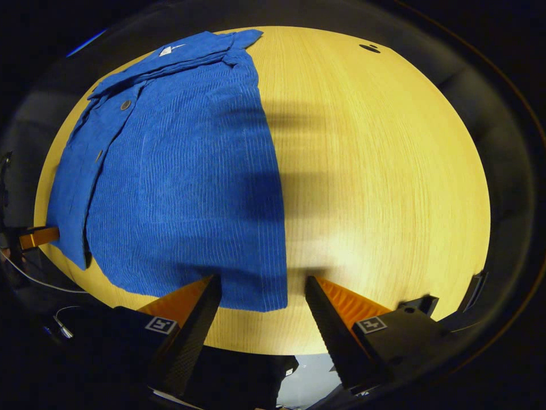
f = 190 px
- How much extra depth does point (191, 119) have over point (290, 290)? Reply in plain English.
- Just about 2.8 centimeters.
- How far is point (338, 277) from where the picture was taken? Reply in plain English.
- 13.7 centimeters.
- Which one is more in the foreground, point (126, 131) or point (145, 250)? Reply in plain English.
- Point (145, 250).
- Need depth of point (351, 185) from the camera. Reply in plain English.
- It's roughly 15.1 centimeters from the lens.
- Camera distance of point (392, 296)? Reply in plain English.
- Roughly 12.8 centimeters from the viewpoint.
